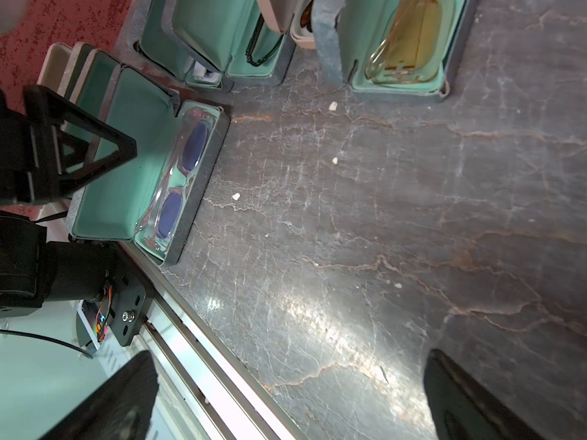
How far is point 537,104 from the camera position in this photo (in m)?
0.155

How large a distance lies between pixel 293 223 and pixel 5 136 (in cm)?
18.4

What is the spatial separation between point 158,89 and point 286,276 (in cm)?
22.7

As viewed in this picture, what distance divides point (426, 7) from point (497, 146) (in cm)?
10.2

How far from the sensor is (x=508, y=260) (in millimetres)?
151

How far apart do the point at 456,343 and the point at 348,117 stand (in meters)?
0.160

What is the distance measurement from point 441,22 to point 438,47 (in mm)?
18

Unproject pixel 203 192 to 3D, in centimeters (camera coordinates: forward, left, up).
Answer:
(28.7, 9.6, 2.8)

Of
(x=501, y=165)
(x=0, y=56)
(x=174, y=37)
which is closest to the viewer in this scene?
(x=501, y=165)

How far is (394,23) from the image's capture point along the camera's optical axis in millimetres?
193

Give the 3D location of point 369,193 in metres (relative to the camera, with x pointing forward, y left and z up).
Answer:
(0.196, -0.054, 0.018)

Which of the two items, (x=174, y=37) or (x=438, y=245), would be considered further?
(x=174, y=37)

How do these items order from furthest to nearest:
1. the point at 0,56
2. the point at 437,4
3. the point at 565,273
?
1. the point at 0,56
2. the point at 437,4
3. the point at 565,273

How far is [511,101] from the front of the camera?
16.2 cm

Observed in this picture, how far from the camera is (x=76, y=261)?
0.976 ft

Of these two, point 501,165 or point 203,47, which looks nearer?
point 501,165

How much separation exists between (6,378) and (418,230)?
69.0 cm

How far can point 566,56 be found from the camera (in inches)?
5.96

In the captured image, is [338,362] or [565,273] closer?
[565,273]

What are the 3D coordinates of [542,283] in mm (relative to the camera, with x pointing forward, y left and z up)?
(143, -128, -30)

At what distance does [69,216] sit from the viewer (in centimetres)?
25.5

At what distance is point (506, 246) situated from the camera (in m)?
0.153

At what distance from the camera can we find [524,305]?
0.145 meters
